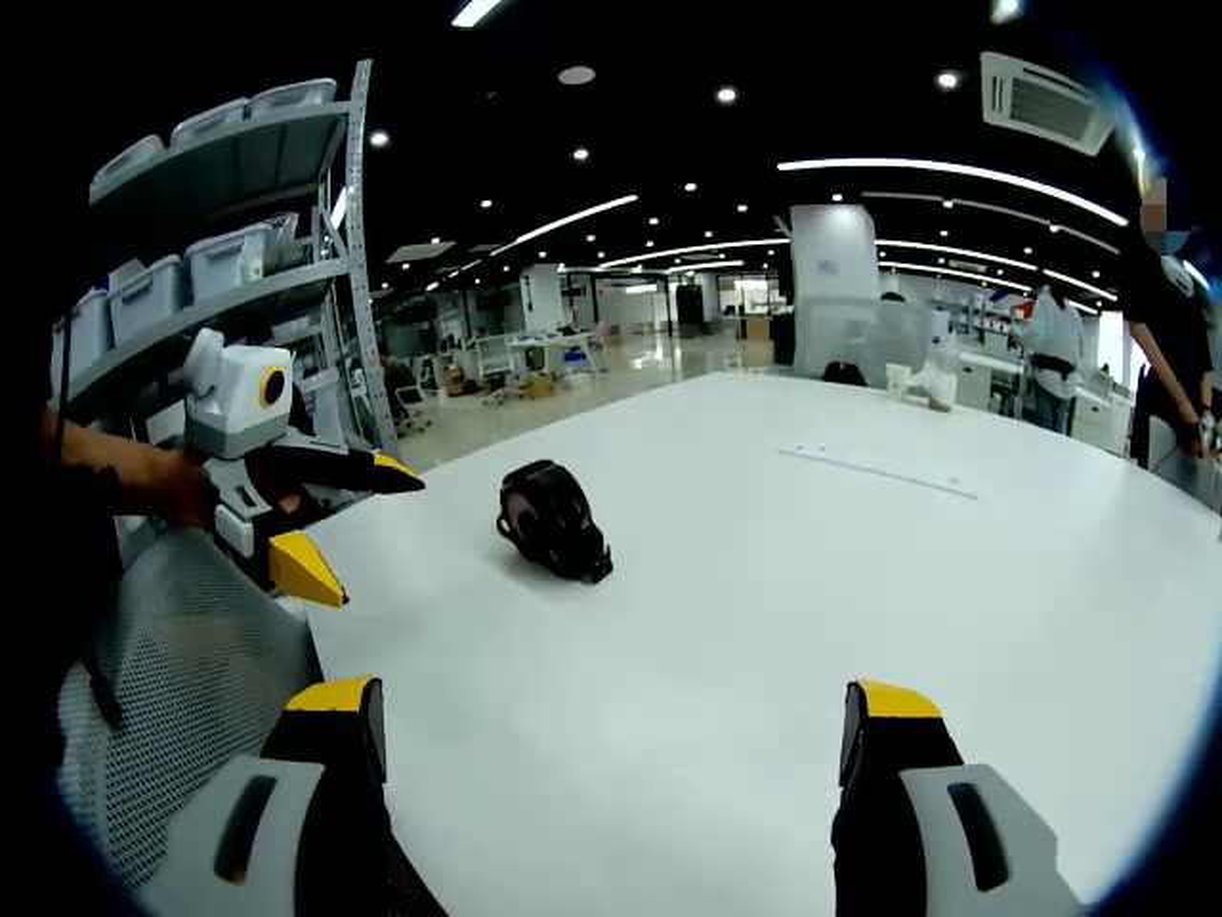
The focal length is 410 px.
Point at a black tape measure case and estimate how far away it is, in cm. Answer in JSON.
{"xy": [545, 520], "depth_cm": 31.5}
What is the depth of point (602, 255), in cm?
495.8
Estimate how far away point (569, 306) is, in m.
5.13
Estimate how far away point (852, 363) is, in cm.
101.9
